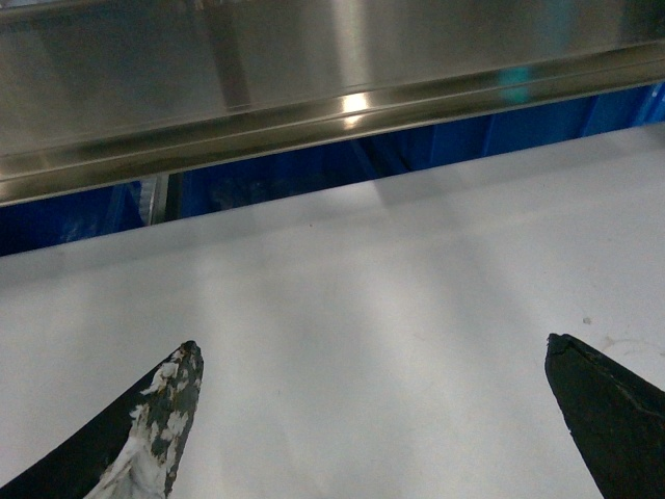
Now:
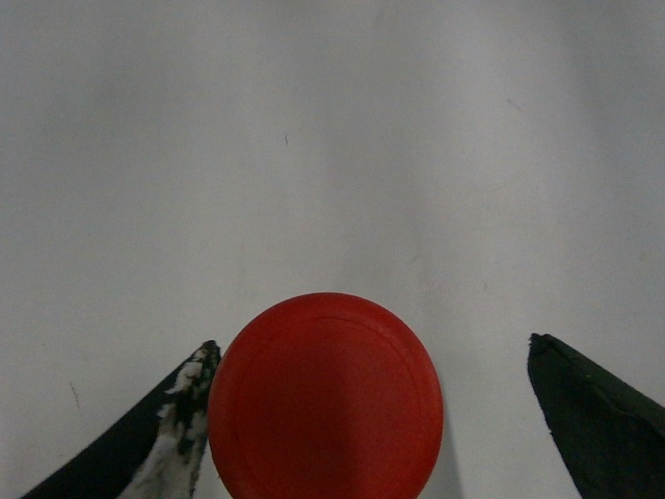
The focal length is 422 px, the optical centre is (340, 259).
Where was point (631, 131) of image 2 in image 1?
[497, 337]
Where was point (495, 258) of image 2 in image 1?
[428, 442]
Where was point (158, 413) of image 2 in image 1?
on the gripper
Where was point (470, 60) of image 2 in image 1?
[392, 310]
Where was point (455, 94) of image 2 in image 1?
[387, 334]
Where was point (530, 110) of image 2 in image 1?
[434, 336]
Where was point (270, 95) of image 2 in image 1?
[276, 359]
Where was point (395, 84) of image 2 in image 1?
[349, 336]
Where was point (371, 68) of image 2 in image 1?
[333, 328]
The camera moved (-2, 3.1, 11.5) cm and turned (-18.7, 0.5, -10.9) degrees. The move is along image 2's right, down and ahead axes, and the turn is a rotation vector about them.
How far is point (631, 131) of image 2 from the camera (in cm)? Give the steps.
In image 1: (497, 337)
Lens distortion: small
With the camera's turn undone = (497, 337) rotated by (18.7, -0.5, 10.9) degrees = (486, 226)
Parallax in x = 486 - 631 = -145 px
Pixels from centre = 486 - 340 = 146 px
Depth = (focal length * move right - pixels from centre * move ahead) / parallax = (422 * (-2) - 146 * 11.5) / (-145) = (-844 - 1679) / (-145) = -2523 / (-145) = 17.4 cm
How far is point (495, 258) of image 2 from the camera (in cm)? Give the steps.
In image 1: (428, 442)
Lens distortion: small
With the camera's turn undone = (428, 442) rotated by (18.7, -0.5, 10.9) degrees = (396, 306)
Parallax in x = 396 - 495 = -99 px
Pixels from centre = 396 - 340 = 56 px
Depth = (focal length * move right - pixels from centre * move ahead) / parallax = (422 * (-2) - 56 * 11.5) / (-99) = (-844 - 644) / (-99) = -1488 / (-99) = 15.0 cm
